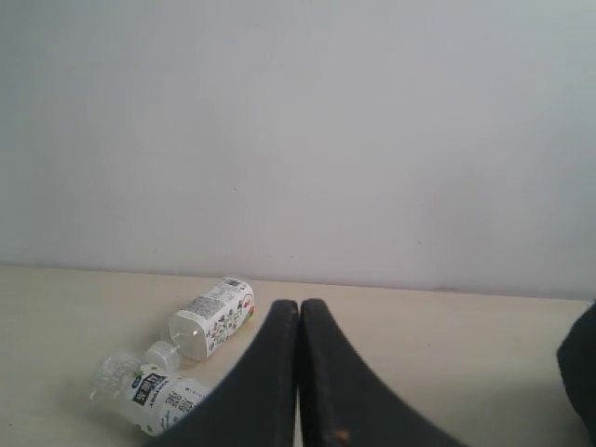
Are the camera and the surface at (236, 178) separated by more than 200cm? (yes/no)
No.
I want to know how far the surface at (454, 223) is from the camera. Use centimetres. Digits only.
72.1
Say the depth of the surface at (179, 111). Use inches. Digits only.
28.4
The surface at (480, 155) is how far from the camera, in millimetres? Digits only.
675
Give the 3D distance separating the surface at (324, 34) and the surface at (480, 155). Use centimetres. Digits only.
28.4
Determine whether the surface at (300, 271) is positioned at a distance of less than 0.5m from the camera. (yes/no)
No.
